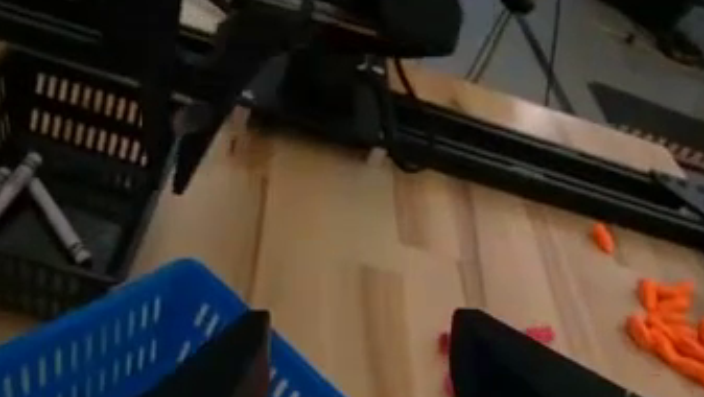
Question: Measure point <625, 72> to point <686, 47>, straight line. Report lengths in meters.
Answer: 0.673 meters

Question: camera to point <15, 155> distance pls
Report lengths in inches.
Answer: 15.2 inches

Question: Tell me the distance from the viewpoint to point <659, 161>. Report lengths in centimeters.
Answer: 70.2 centimeters

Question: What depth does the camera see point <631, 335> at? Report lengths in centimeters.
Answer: 47.3 centimeters

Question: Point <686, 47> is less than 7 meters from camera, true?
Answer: Yes

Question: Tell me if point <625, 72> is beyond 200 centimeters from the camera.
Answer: Yes

